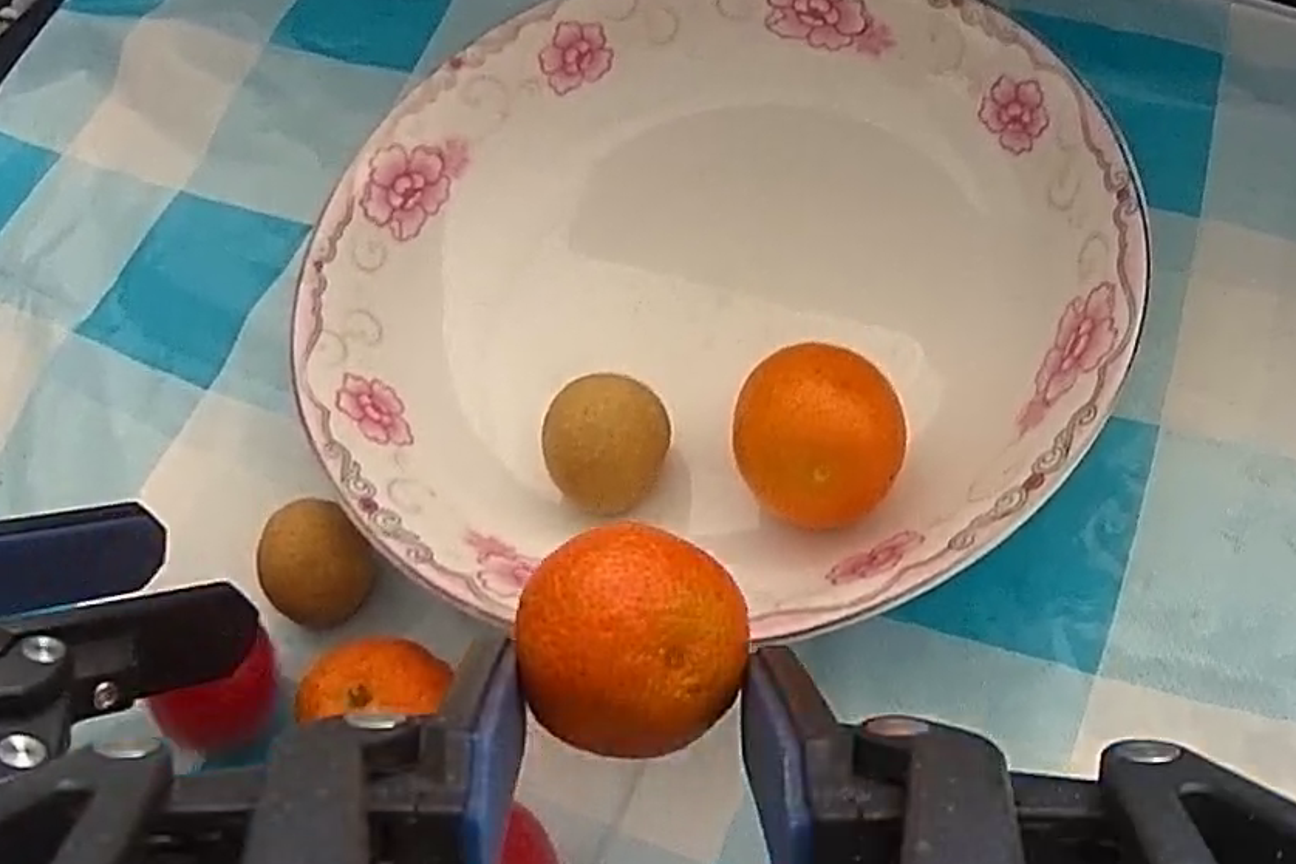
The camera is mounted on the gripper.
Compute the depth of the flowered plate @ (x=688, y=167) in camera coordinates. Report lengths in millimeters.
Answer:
approximately 279 millimeters
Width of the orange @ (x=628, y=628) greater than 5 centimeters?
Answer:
no
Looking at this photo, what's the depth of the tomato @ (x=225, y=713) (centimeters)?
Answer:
approximately 21.7 centimeters
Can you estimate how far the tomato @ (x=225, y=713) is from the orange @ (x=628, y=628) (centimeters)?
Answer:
approximately 12.1 centimeters
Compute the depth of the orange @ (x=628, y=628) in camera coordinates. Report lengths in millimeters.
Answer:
approximately 134 millimeters
